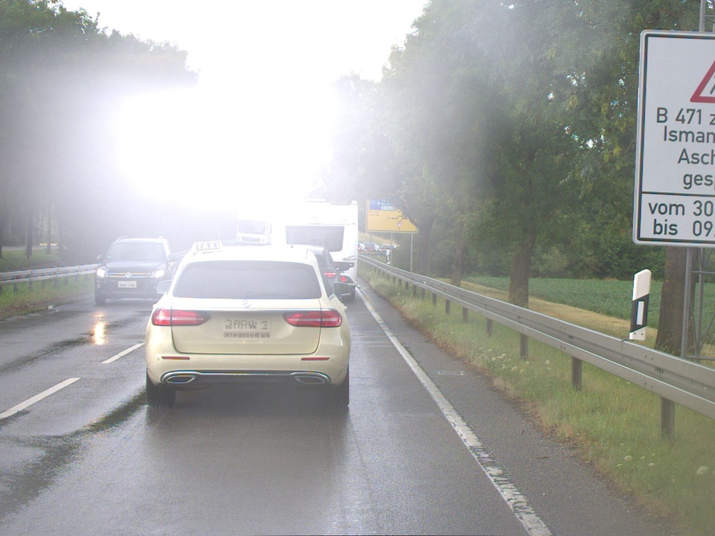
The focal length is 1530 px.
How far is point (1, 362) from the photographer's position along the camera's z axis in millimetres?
19007

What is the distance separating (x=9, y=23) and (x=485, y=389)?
159 ft

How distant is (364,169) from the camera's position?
7956cm

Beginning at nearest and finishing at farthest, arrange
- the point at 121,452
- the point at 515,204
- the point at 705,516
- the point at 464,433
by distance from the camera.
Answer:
the point at 705,516
the point at 121,452
the point at 464,433
the point at 515,204

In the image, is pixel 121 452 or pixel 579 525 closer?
pixel 579 525

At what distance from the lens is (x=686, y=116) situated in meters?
17.8

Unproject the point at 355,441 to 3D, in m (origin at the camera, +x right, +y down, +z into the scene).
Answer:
(-0.02, 1.43, 12.71)

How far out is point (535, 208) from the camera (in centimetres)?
4105

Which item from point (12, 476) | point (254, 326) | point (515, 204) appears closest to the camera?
point (12, 476)

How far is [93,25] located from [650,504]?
56707 mm

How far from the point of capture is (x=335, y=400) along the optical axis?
12.9 metres

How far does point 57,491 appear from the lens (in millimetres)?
9232

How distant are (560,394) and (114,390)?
4531mm

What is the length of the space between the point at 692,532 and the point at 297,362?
5.49 metres

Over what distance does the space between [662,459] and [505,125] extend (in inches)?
1210

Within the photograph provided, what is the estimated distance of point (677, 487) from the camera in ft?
29.2

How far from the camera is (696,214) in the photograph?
58.5 ft

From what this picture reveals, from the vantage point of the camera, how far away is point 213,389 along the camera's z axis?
13.2 m

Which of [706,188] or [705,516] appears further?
[706,188]

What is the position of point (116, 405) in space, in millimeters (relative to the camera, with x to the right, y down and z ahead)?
(-2226, 1263, 14157)

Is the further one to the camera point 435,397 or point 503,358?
point 503,358

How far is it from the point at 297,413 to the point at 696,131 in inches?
280

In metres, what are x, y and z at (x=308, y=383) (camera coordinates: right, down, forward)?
(-0.41, 0.96, 12.88)
